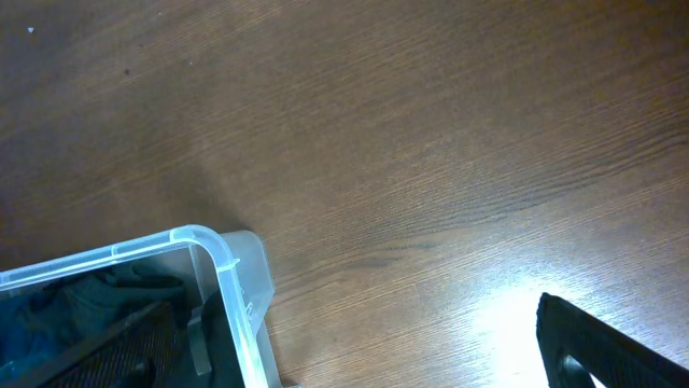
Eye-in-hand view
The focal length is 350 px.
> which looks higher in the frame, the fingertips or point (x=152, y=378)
the fingertips
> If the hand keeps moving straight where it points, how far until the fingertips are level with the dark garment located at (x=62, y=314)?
177 mm
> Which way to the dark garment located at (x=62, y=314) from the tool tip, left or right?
left
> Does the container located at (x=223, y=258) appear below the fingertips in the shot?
no
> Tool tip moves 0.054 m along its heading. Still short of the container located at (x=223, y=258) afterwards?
yes
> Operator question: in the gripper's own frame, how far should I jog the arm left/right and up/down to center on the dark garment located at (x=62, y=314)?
265 mm to the left / 169 mm down
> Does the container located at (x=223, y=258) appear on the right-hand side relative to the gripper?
no
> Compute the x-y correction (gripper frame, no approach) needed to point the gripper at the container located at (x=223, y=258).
81 mm to the left / 67 mm down
